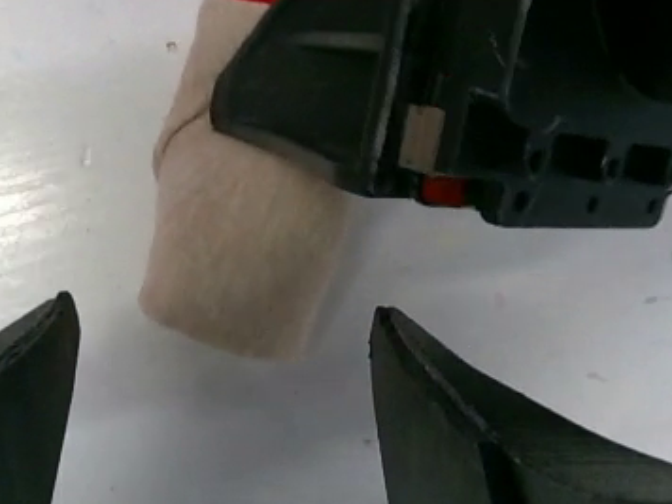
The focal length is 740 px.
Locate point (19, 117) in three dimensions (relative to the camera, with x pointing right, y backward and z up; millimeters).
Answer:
(-86, -192, 37)

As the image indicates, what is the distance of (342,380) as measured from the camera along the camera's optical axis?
21.5cm

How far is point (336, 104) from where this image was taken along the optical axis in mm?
145

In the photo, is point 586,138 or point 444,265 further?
point 444,265

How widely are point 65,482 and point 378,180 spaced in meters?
0.13

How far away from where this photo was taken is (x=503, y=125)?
10.2 centimetres

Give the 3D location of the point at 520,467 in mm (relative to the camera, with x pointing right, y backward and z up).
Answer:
(18, -76, -21)

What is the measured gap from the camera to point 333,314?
0.705 feet

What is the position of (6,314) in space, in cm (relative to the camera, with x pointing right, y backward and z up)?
(-8.8, -19.0, -1.7)

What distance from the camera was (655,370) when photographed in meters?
0.24

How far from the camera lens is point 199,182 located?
168 millimetres

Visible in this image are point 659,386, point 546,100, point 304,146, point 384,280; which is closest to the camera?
point 546,100

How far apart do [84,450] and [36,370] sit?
88 millimetres

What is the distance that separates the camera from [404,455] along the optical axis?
0.12m

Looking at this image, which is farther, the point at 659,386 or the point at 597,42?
the point at 659,386

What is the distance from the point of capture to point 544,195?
4.58 inches

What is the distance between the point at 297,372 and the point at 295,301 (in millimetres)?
45

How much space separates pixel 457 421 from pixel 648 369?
173 millimetres

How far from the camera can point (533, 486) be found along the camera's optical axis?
0.07 metres

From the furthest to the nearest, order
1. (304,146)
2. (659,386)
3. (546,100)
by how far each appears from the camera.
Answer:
1. (659,386)
2. (304,146)
3. (546,100)

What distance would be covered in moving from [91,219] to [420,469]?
125 mm

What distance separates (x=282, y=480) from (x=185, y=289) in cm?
7.4

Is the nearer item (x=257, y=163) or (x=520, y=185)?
(x=520, y=185)
